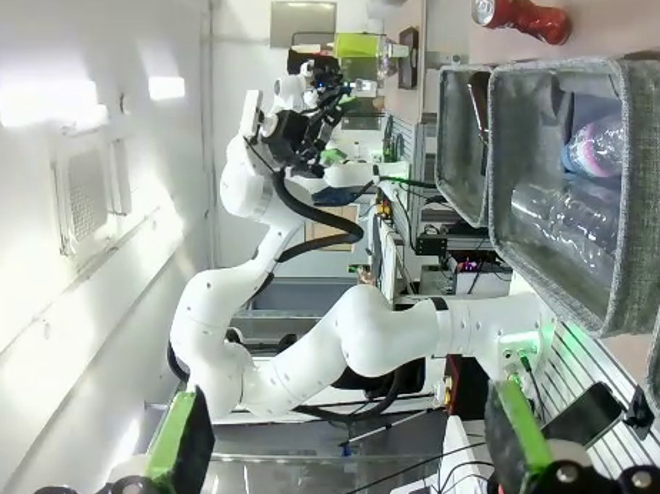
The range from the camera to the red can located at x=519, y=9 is 54 cm.
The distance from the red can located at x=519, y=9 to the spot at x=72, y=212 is 283 cm.
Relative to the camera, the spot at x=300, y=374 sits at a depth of 95 cm.
